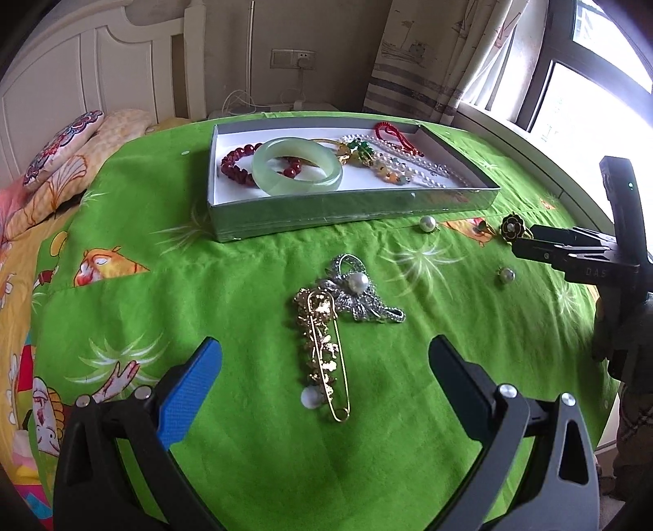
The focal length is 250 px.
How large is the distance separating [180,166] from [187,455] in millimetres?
263

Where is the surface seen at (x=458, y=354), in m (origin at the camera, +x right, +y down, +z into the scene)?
(0.054, 0.035, 0.088)

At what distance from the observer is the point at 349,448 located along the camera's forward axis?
0.095m

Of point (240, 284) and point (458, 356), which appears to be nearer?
point (458, 356)

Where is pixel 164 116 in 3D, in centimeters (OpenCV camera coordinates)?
(-62.5, -59.5, 69.3)

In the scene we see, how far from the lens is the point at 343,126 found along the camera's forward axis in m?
0.289

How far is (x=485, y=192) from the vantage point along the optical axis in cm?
21.6

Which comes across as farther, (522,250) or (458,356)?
(522,250)

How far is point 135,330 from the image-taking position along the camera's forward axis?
112 millimetres

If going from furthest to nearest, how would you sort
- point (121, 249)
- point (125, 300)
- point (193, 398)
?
point (121, 249) > point (125, 300) > point (193, 398)

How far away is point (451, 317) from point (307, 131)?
0.260 meters

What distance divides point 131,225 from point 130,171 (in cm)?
11.8

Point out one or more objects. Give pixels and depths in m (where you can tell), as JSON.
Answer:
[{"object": "pale green jade bangle", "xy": [297, 172]}, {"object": "dark red bead bracelet", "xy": [234, 169]}, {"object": "long gold brooch pin", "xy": [327, 355], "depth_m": 0.122}, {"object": "black flower brooch", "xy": [512, 227], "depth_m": 0.202}, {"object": "green bedspread", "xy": [204, 294], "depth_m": 0.135}, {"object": "silver brooch", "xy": [359, 296], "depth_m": 0.142}]

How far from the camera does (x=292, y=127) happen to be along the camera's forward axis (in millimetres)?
270

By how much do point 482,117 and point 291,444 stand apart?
782 mm

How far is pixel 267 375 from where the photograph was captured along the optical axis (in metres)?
0.114

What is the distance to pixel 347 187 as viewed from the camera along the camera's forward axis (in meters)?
0.221

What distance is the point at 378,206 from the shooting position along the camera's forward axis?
0.184 metres
